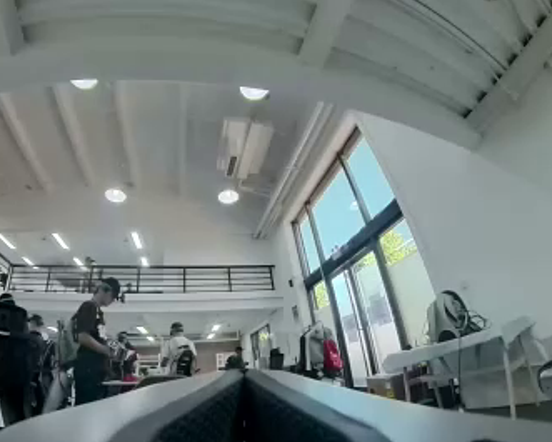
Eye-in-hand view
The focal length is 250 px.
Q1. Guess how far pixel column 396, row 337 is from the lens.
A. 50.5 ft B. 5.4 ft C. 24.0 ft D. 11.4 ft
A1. D. 11.4 ft

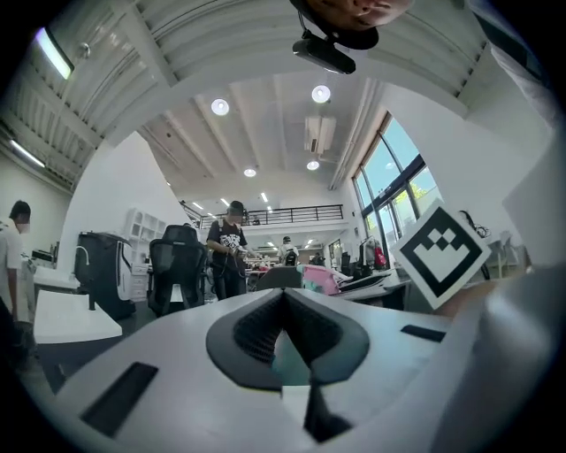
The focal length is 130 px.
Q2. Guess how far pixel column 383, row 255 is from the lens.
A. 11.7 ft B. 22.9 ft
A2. A. 11.7 ft

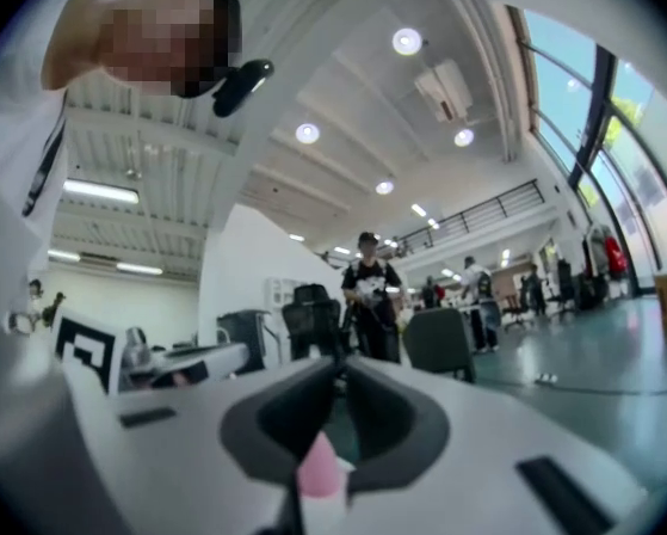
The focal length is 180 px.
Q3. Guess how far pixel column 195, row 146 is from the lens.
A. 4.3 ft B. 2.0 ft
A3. A. 4.3 ft

